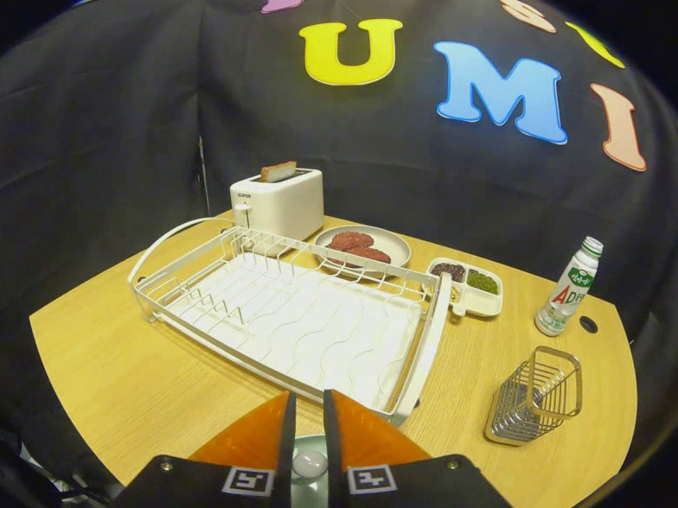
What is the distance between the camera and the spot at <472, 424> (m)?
0.243 metres.
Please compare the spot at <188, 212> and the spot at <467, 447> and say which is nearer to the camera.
The spot at <467, 447>.
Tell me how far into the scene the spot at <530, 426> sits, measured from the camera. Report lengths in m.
0.184 metres.
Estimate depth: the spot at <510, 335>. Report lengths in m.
0.380 metres.
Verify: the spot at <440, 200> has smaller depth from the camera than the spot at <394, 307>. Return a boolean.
False
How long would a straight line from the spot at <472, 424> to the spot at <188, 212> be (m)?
1.059 metres.
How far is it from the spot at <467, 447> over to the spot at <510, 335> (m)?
0.231 metres.
